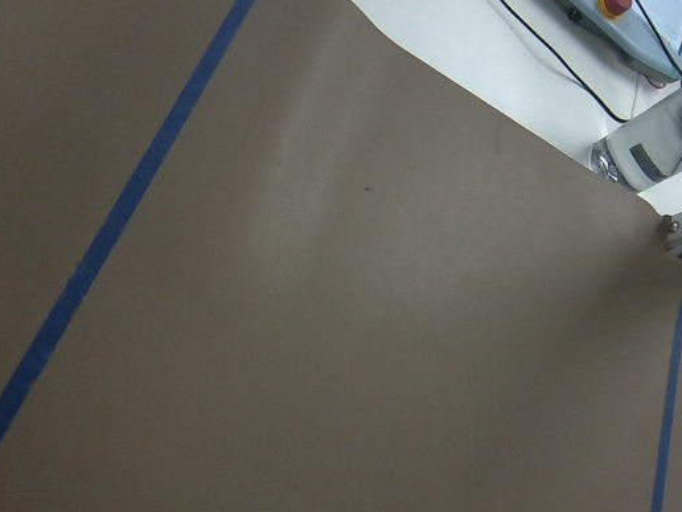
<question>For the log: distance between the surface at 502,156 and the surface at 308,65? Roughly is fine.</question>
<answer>16 centimetres.</answer>
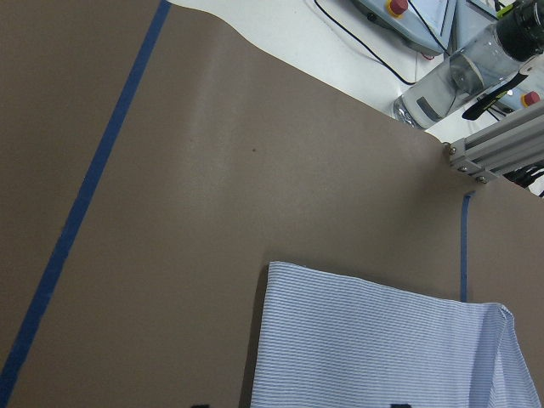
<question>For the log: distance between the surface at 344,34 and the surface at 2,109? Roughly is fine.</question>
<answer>52 centimetres.</answer>
